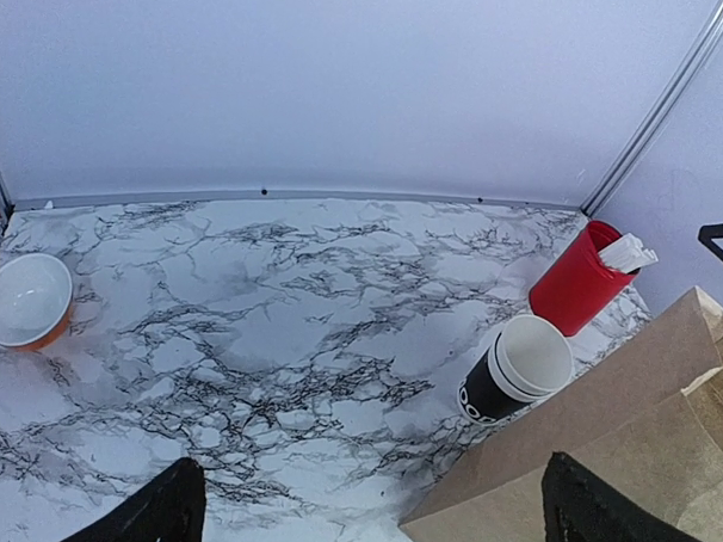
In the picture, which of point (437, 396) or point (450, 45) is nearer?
point (437, 396)

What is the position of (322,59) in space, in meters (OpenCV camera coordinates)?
(-0.051, -0.275, 0.473)

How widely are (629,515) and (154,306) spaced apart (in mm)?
467

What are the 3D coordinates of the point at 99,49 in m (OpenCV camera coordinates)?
(-0.317, -0.267, 0.365)

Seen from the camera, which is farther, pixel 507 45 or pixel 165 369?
pixel 507 45

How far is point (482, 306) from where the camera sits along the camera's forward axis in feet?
1.827

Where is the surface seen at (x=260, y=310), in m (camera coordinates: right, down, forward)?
(-0.118, 0.046, 0.459)

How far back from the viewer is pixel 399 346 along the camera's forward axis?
0.477m

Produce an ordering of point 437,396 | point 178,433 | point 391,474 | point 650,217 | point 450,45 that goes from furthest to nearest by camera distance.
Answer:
point 650,217 → point 450,45 → point 437,396 → point 391,474 → point 178,433

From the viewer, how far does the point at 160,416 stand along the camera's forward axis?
0.347m

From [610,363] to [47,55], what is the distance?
645 millimetres

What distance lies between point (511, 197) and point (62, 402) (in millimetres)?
828

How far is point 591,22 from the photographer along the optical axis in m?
0.491

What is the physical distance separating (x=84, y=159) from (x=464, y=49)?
22.34 inches

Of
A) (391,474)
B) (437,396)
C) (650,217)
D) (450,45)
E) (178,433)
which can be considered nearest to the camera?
(178,433)

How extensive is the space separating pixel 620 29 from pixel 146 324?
2.758ft

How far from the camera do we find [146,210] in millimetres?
506

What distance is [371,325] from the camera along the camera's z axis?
19.20 inches

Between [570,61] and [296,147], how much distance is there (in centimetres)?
47.7

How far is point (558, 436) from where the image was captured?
206 mm

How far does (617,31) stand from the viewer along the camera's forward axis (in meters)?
0.510

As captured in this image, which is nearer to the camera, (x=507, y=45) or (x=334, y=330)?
(x=334, y=330)

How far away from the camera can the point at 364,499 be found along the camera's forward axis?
34.9cm
